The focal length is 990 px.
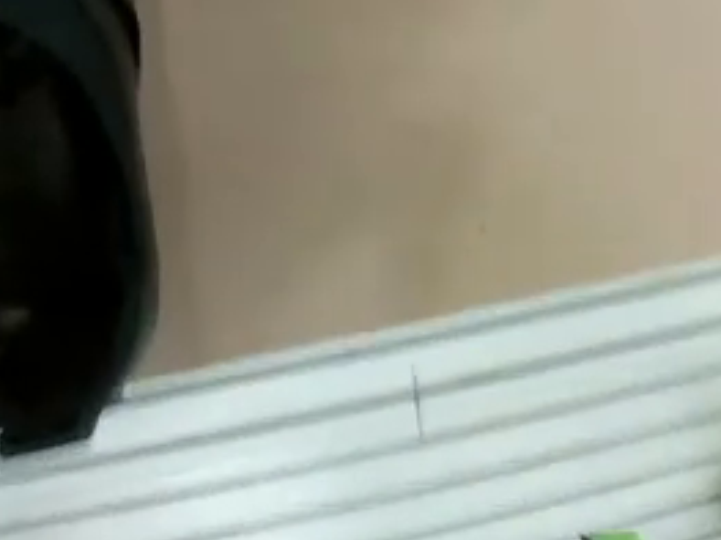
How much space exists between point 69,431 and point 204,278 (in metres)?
0.11

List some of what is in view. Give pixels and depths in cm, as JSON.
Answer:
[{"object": "aluminium rail", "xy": [453, 511], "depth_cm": 54.9}]

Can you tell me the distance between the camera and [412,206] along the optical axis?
12.80 inches

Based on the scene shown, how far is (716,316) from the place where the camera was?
0.54 m

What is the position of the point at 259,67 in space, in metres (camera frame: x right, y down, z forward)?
(-0.030, -0.062, 0.297)

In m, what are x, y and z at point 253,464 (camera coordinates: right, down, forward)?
(-0.055, 0.101, 0.509)

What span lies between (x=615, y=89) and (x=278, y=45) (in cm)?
11.5

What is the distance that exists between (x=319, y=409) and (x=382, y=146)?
0.22m

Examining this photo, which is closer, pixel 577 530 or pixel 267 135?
pixel 267 135

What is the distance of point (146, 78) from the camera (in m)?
0.29

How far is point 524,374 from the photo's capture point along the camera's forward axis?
1.719ft

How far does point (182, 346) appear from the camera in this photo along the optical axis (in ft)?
1.08

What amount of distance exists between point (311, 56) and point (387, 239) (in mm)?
67

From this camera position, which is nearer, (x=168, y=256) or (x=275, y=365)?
(x=168, y=256)

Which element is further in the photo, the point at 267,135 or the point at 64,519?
the point at 64,519

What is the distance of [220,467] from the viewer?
50.6cm

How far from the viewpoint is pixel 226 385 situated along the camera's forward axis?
0.49 metres

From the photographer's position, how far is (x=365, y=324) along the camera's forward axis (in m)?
0.34
